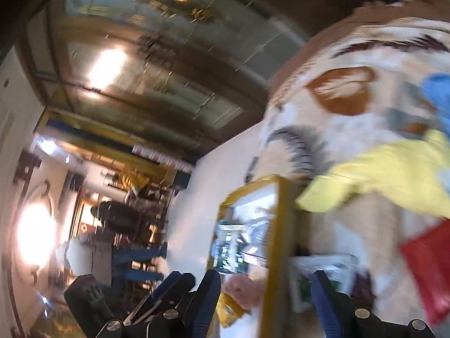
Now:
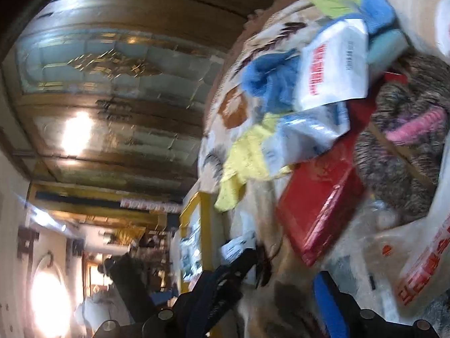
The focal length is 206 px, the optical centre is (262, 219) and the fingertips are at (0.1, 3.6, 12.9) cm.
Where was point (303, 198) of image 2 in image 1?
out of view
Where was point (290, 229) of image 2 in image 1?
[427, 279]
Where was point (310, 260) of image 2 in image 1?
[439, 319]
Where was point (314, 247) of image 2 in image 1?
out of view
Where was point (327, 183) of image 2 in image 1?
out of view
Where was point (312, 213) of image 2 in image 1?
out of view
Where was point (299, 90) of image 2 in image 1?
out of view
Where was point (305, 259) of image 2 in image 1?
[435, 317]
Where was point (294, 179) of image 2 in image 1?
[448, 226]
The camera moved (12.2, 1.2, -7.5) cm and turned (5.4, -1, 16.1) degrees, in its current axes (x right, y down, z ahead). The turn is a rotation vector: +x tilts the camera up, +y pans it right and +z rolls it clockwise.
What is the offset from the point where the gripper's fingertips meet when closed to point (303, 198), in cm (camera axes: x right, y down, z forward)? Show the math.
Same point in image 1: out of view, so can't triangulate
Estimated depth: about 17.4 cm
Right of the camera = (x - centre x) * depth / focal length = (303 - 262) * 17.4 / 206 = 3.5 cm
Down from the camera = (y - centre y) * depth / focal length = (198 - 219) * 17.4 / 206 = -1.8 cm
From the fingertips = (right, down, depth) - fingertips = (3.5, -1.8, 17.4) - (0.1, 3.6, 12.9) = (3.4, -5.4, 4.5) cm
Would the fingertips close on that exact spot? no
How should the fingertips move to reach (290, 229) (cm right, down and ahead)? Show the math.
Same point in image 1: (427, 279)
Lens distortion: too large to triangulate
Estimated depth: about 18.9 cm
Right of the camera = (x - centre x) * depth / focal length = (290 - 262) * 18.9 / 206 = 2.6 cm
Down from the camera = (y - centre y) * depth / focal length = (229 - 219) * 18.9 / 206 = 0.9 cm
From the fingertips = (right, down, depth) - fingertips = (2.6, 0.9, 18.9) - (0.1, 3.6, 12.9) = (2.5, -2.7, 6.0) cm
Would the fingertips close on that exact spot? no
